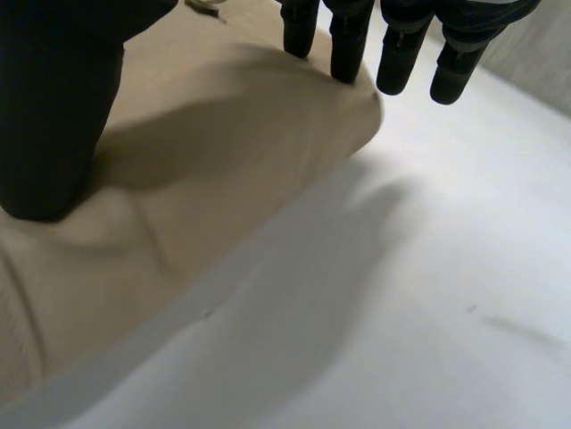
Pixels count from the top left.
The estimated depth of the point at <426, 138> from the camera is 11 inches.
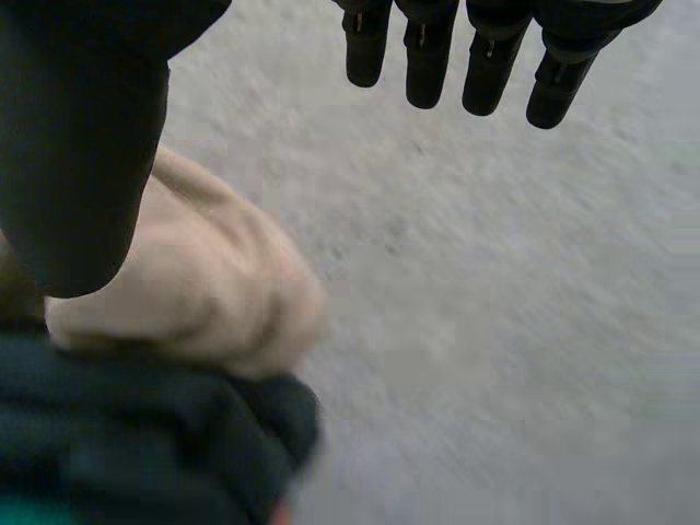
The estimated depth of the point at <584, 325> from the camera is 24 inches.
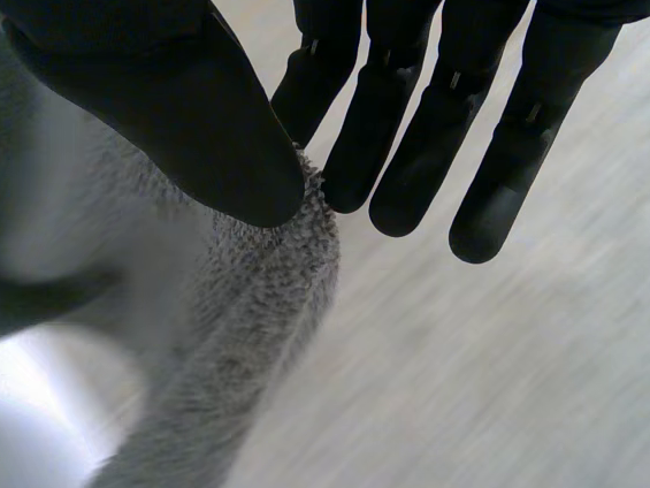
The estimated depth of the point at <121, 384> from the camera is 24 inches.
